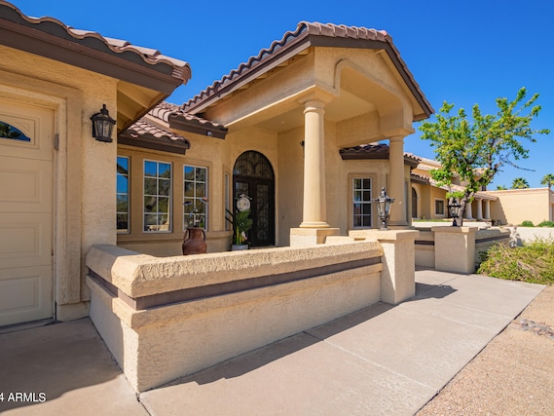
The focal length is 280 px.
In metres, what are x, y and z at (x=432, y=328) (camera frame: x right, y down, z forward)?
(2.11, 1.63, 3.74)

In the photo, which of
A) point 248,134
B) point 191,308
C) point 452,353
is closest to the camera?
point 191,308

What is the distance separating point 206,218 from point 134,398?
5.56m

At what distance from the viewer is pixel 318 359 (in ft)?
9.78

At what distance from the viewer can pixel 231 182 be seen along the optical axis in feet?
29.1

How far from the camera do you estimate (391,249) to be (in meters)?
4.73

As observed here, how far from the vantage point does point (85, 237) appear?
13.1 feet

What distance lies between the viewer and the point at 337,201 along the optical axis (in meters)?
9.83

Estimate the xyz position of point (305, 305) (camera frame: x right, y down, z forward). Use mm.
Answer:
(375, 1266, 3677)

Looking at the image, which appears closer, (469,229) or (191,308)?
(191,308)

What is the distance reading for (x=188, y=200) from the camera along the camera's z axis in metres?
7.51

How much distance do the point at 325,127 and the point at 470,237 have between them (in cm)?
548

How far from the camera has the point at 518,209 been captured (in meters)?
26.6

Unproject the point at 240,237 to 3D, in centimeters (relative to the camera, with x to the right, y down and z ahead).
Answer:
(-106, 85, 831)

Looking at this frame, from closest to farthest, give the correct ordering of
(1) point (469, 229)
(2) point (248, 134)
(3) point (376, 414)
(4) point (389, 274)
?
1. (3) point (376, 414)
2. (4) point (389, 274)
3. (1) point (469, 229)
4. (2) point (248, 134)

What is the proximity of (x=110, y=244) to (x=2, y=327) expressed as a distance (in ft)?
4.77

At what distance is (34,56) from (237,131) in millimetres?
5249

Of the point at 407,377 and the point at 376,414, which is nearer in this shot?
the point at 376,414

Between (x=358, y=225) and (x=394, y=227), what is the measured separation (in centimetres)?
259

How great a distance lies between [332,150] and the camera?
9.78m

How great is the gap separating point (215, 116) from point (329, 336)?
6973 mm

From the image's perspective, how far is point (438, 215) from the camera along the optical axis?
21.0 meters
